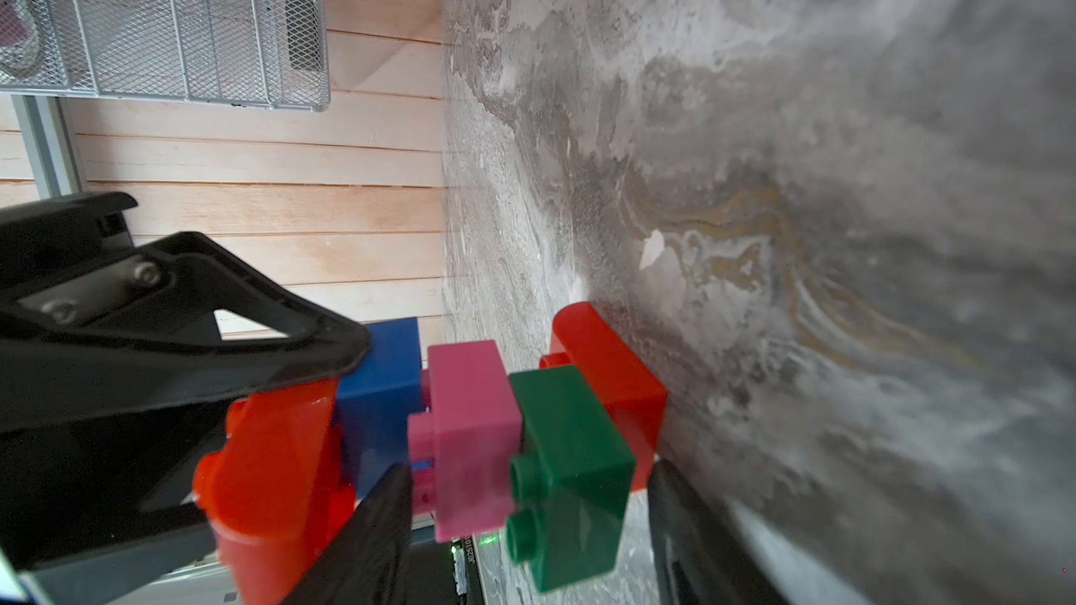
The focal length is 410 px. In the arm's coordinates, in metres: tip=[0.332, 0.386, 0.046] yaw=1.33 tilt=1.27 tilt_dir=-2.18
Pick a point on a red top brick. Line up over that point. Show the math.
Red top brick: at (272, 481)
Where the gripper would land: (664, 458)
Offset right in the image ≈ -0.004 m
Offset up in the image ≈ 0.010 m (measured parallel to the ground, though from here the point appears below the landing spot)
Image right, in the arm's axes = (cos(yaw), sin(yaw)) = (cos(1.33), sin(1.33)) = (0.238, 0.971)
Image up, in the arm's axes = (-sin(yaw), cos(yaw)) = (-0.971, 0.238)
Move = offset right × image right + offset up × image up = -0.004 × (0.238, 0.971) + 0.010 × (-0.971, 0.238) = (-0.011, -0.002) m
New position = tip + move = (0.332, 0.386) + (-0.011, -0.002) = (0.321, 0.384) m
Length of the move = √((-0.011)² + (-0.002)²) = 0.011 m
Already lined up (within 0.02 m)? 0.011 < 0.02, so yes
